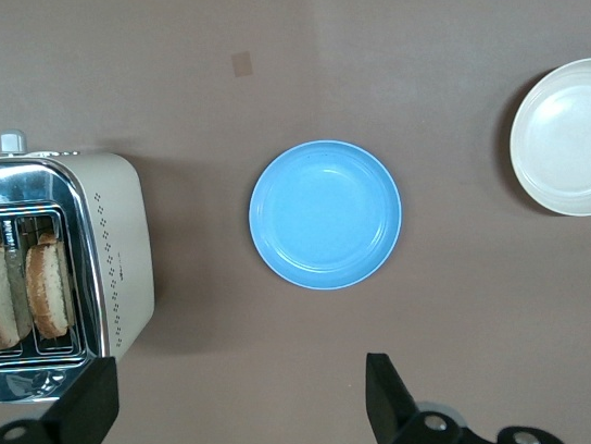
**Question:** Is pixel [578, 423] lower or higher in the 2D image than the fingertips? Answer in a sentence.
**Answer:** Pixel [578, 423] is lower in the 2D image.

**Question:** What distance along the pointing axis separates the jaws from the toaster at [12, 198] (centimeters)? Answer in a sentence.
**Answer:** For the fingertips to be even with the toaster at [12, 198], the arm must advance 23.3 centimeters.

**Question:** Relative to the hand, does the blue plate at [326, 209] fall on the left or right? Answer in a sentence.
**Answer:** From the hand's current position, the blue plate at [326, 209] is to the right.

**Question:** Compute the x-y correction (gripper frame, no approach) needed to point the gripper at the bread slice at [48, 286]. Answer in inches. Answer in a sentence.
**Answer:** Aligning the claw with the bread slice at [48, 286] in the gripper's frame takes 7.6 inches to the left and 1.3 inches down.

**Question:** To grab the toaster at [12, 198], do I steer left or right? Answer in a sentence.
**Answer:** Aligning the TCP with the toaster at [12, 198] requires a shift to the left.

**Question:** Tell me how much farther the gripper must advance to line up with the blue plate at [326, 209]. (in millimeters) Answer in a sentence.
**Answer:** Projected onto the approach axis, the distance from the fingertips to the blue plate at [326, 209] comes to 406 millimeters.

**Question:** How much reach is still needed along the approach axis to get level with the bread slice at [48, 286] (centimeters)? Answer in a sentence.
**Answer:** Along the gripper's pointing direction, the bread slice at [48, 286] lies ahead of the fingertips by 21.6 centimeters.

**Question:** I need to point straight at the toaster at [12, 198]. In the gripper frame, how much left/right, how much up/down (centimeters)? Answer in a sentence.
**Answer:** The in-plane displacement from the gripper axis to the toaster at [12, 198] amounts to 23.3 centimeters to the left and 4.7 centimeters up.

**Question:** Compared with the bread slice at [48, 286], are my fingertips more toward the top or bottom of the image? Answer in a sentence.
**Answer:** The fingertips are nearer the bottom of the image than the bread slice at [48, 286].

